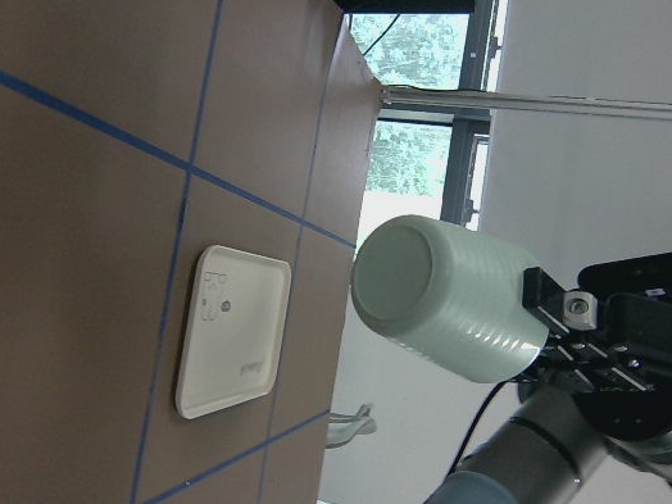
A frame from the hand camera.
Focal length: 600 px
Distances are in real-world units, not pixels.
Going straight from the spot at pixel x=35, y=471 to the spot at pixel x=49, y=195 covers 24.3cm.
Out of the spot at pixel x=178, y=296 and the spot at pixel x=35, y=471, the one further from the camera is the spot at pixel x=178, y=296.
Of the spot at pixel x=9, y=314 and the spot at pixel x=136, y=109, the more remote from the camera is the spot at pixel x=136, y=109.
